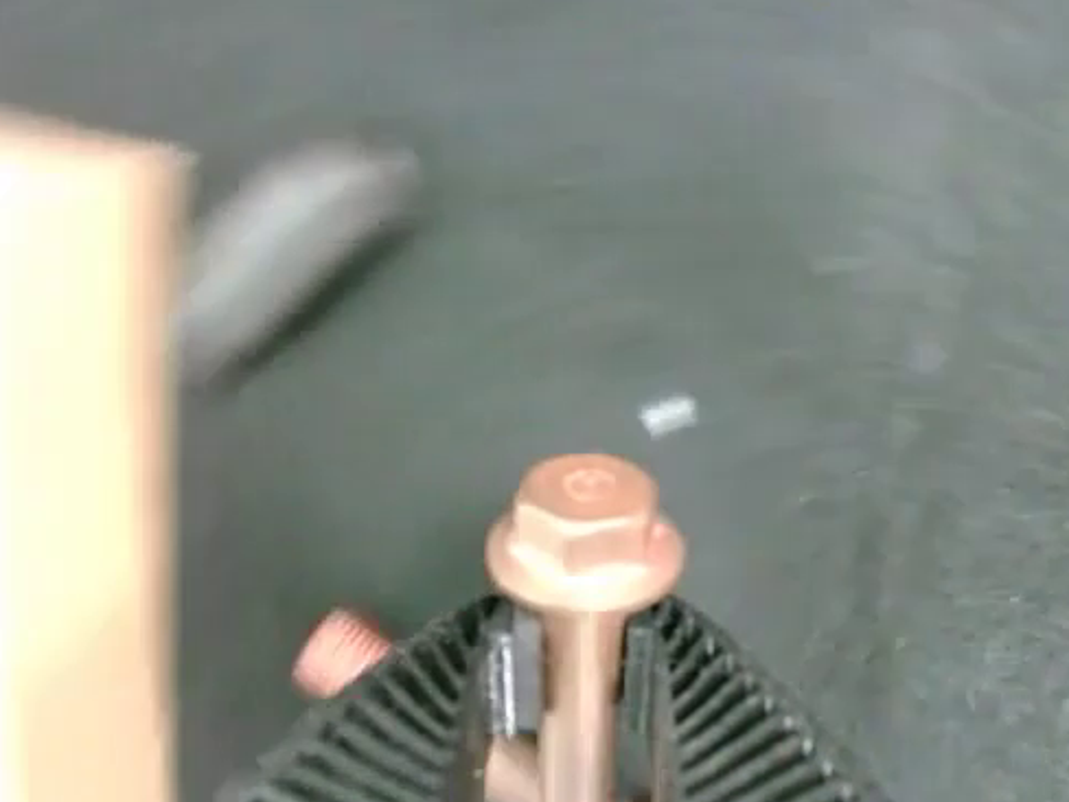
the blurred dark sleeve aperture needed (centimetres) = 2.2
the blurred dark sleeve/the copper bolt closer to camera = copper bolt
